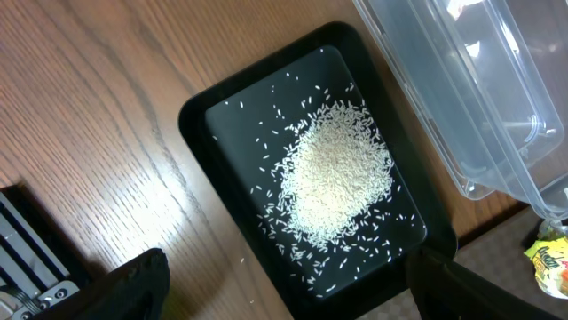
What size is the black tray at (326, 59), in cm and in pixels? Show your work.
True size ≈ 29.0 cm
Edges: (258, 62), (387, 299)
Size in the image = √((387 − 258)² + (299 − 62)²) = 270 px
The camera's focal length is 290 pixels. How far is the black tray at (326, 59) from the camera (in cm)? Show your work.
Distance = focal length × true size / size in the image = 290 × 29.0 / 270 = 31.1 cm
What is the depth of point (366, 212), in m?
0.323
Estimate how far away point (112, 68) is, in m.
0.284
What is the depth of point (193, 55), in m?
0.290
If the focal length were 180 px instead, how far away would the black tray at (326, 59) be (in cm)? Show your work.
Distance = focal length × true size / size in the image = 180 × 29.0 / 270 = 19.3 cm
